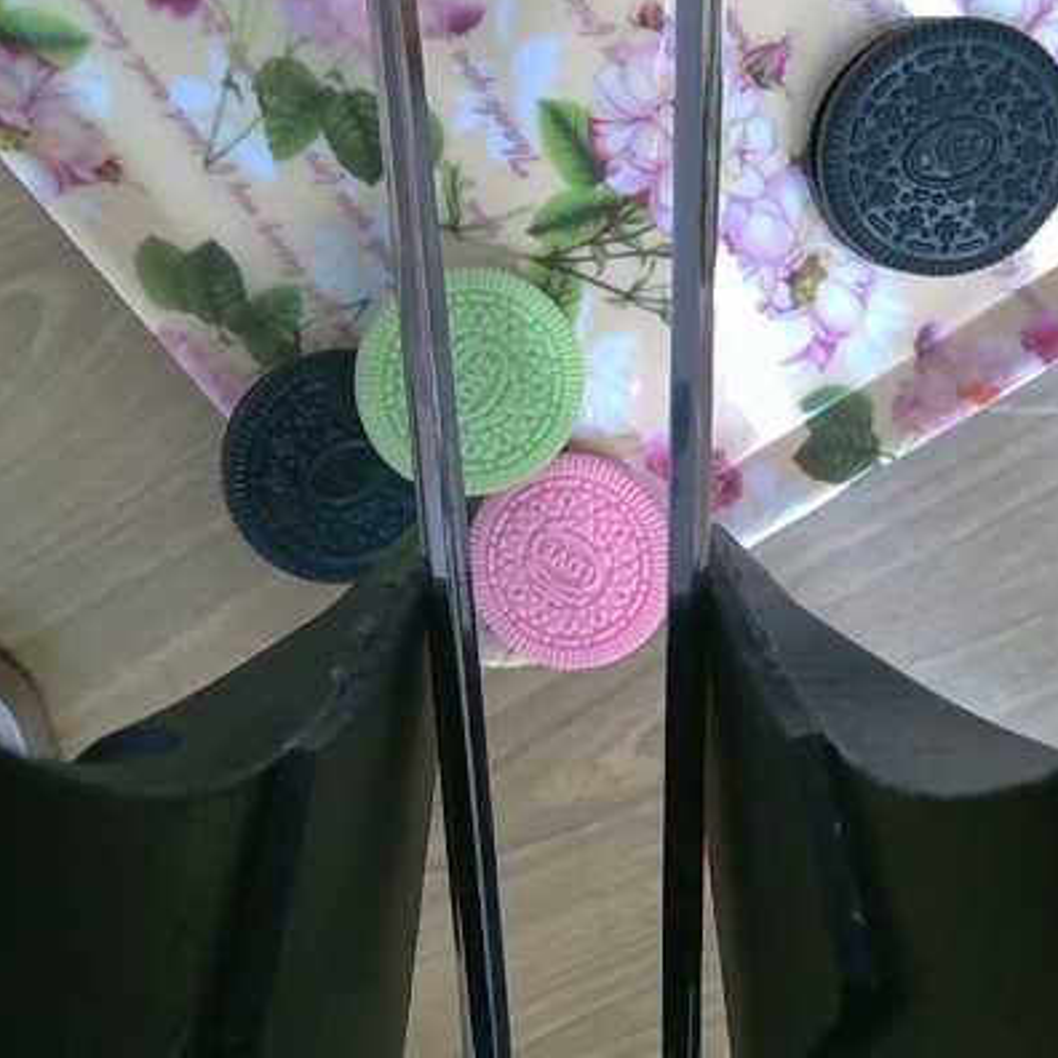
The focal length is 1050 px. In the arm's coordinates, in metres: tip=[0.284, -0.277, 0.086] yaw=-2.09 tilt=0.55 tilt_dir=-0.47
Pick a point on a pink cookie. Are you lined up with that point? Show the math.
Pink cookie: pixel (567, 549)
Going straight down, the gripper lands at: (581, 415)
Error right in the image: about -0.003 m
Error up in the image: about -0.028 m
Image right, in the arm's axes = (cos(yaw), sin(yaw)) = (cos(-2.09), sin(-2.09)) = (-0.496, -0.868)
Image up, in the arm's axes = (-sin(yaw), cos(yaw)) = (0.868, -0.496)
Move = error right * image right + error up * image up = -0.003 * (-0.496, -0.868) + (-0.028) * (0.868, -0.496) = (-0.023, 0.016) m
Target = tip + move = (0.284, -0.277) + (-0.023, 0.016) = (0.261, -0.261) m
Distance to move = sqrt((-0.023)^2 + 0.016^2) = 0.028 m
Lined up (within 0.02 m)? 0.028 >= 0.02, so no
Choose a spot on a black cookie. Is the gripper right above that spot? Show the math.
Black cookie: pixel (941, 137)
Going straight down, the gripper lands at: (581, 415)
Error right in the image: about 0.064 m
Error up in the image: about 0.053 m
Image right, in the arm's axes = (cos(yaw), sin(yaw)) = (cos(-2.09), sin(-2.09)) = (-0.496, -0.868)
Image up, in the arm's axes = (-sin(yaw), cos(yaw)) = (0.868, -0.496)
Move = error right * image right + error up * image up = 0.064 * (-0.496, -0.868) + 0.053 * (0.868, -0.496) = (0.014, -0.082) m
Target = tip + move = (0.284, -0.277) + (0.014, -0.082) = (0.298, -0.359) m
Distance to move = sqrt(0.014^2 + (-0.082)^2) = 0.083 m
Lined up (within 0.02 m)? 0.083 >= 0.02, so no
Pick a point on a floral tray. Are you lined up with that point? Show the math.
Floral tray: pixel (153, 36)
Going straight down, the gripper lands at: (581, 415)
Error right in the image: about -0.081 m
Error up in the image: about 0.073 m
Image right, in the arm's axes = (cos(yaw), sin(yaw)) = (cos(-2.09), sin(-2.09)) = (-0.496, -0.868)
Image up, in the arm's axes = (-sin(yaw), cos(yaw)) = (0.868, -0.496)
Move = error right * image right + error up * image up = -0.081 * (-0.496, -0.868) + 0.073 * (0.868, -0.496) = (0.104, 0.034) m
Target = tip + move = (0.284, -0.277) + (0.104, 0.034) = (0.388, -0.243) m
Distance to move = sqrt(0.104^2 + 0.034^2) = 0.109 m
Lined up (within 0.02 m)? 0.109 >= 0.02, so no
